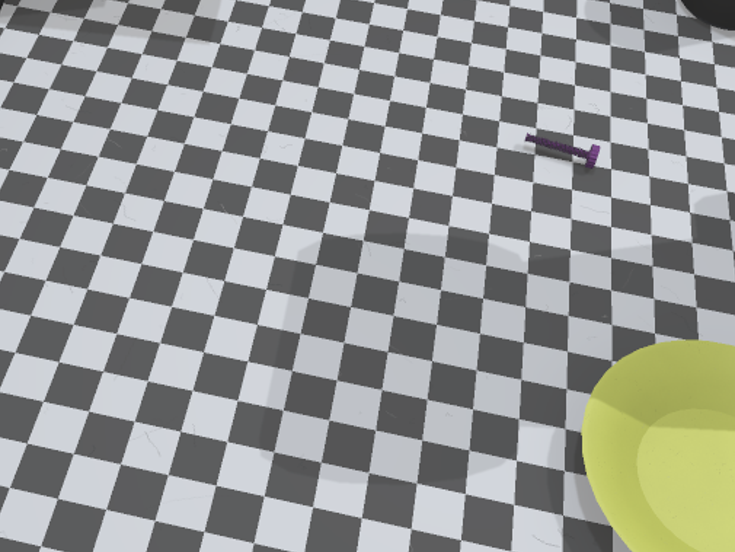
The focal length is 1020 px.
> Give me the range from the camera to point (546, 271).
58 centimetres
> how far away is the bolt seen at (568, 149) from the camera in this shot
63 centimetres
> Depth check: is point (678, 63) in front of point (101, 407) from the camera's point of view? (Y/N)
N
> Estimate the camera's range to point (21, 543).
45 centimetres
